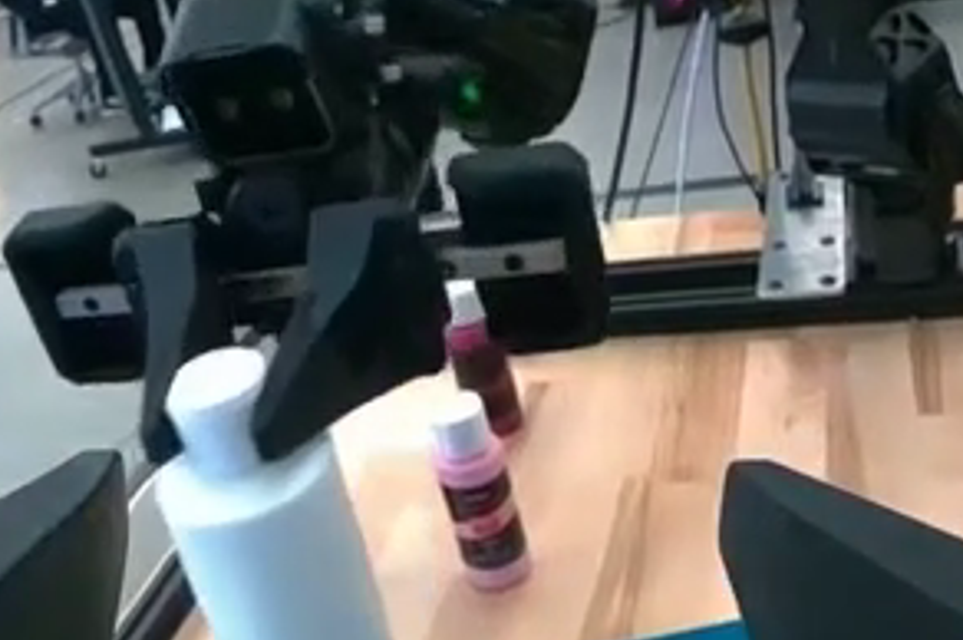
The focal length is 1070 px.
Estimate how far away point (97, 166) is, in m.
4.67
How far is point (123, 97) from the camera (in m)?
4.55
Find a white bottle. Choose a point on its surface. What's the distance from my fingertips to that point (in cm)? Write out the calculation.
Where the fingertips would meet: at (428, 499), depth ~ 11.0 cm
White bottle: at (258, 516), depth ~ 27.3 cm
Ahead = object depth - fingertip depth = 27.3 - 11.0 = 16.3 cm
Right of the fingertips ~ -2.8 cm
Down from the fingertips ~ 3.3 cm
Distance = sqrt(ahead**2 + right**2 + down**2) = sqrt(16.3**2 + (-2.8)**2 + 3.3**2) = 16.9 cm
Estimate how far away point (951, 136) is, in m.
0.57
